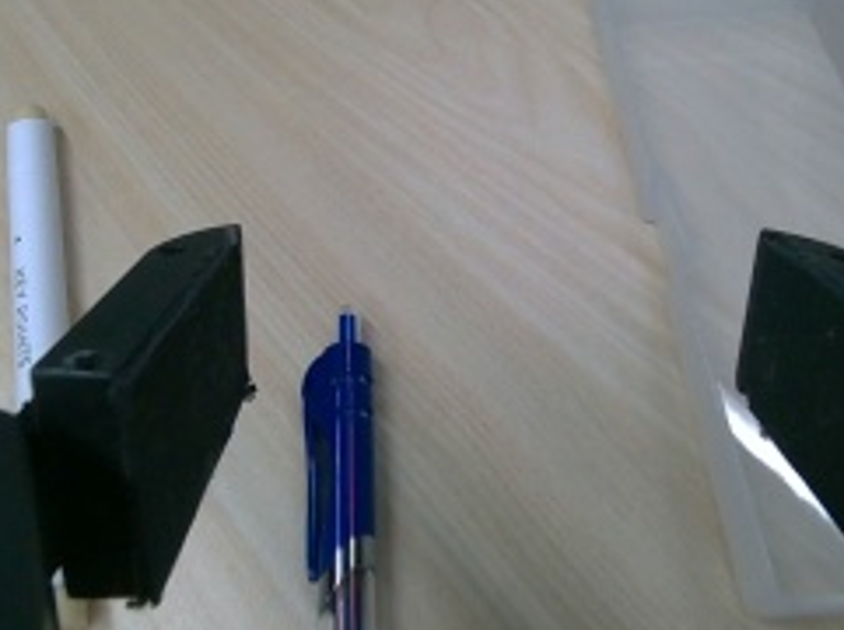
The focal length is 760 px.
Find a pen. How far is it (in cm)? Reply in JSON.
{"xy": [341, 376], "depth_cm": 17.3}
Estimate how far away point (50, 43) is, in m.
0.26
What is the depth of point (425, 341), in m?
0.19
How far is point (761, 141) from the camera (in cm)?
21.5
